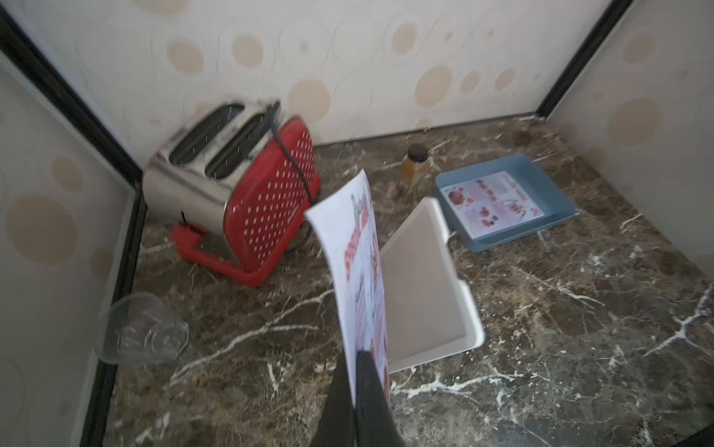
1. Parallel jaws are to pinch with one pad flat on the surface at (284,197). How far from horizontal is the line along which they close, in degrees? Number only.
0
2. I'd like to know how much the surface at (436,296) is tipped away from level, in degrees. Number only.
74
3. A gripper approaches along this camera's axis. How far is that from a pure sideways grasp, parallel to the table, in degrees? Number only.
56
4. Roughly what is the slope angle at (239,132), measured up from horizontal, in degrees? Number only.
3
